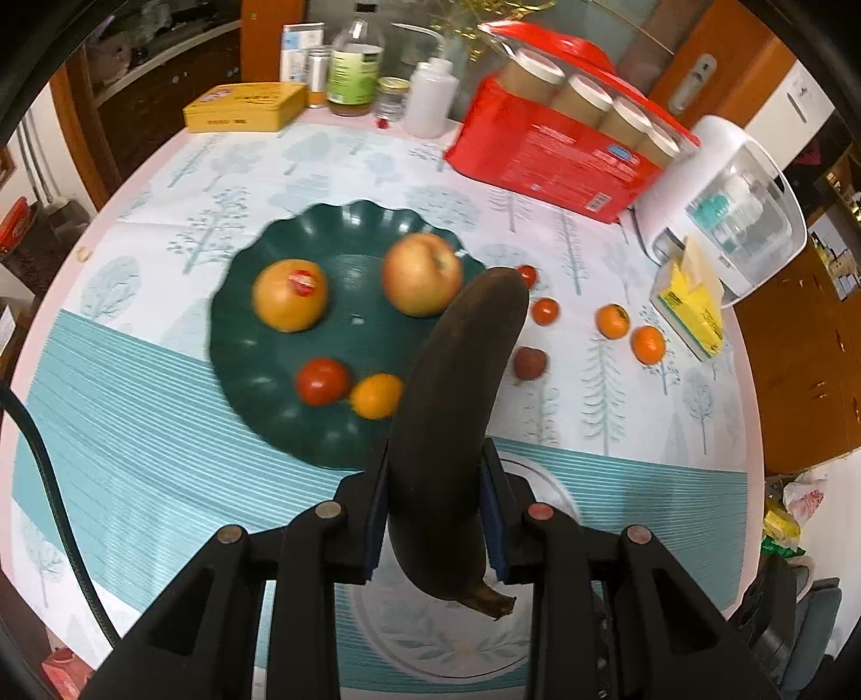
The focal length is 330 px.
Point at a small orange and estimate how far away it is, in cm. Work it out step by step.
Pixel: (377, 396)
Endpoints: (366, 418), (383, 373)
Size in the image = √((383 − 366)² + (418 − 373)²) = 48 px
True size ≈ 3.2 cm
Depth = focal length × true size / size in the image = 330 × 3.2 / 48 = 22.0 cm
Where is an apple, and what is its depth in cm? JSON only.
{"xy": [423, 280], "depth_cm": 23.1}
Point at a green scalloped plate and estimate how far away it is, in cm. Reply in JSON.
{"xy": [253, 345], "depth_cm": 22.9}
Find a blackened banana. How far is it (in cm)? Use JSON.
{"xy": [458, 399], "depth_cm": 10.2}
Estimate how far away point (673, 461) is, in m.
0.298
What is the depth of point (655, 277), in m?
0.419
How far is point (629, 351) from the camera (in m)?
0.339
